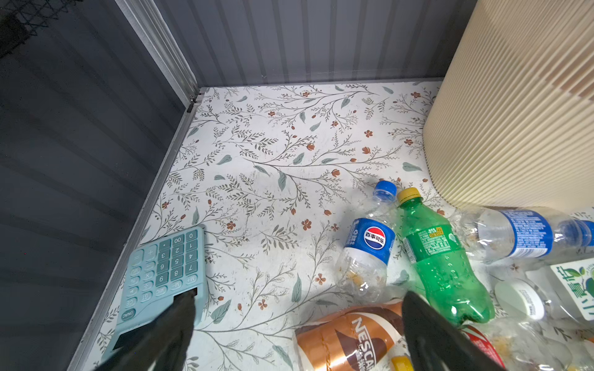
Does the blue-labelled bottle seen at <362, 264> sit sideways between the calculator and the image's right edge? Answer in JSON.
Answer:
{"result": "yes"}
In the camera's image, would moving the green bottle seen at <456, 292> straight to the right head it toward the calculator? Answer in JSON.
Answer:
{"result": "no"}
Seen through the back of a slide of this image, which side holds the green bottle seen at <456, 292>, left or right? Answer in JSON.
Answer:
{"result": "left"}
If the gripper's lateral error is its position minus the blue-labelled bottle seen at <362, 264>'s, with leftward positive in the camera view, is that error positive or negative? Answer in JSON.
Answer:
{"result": "positive"}
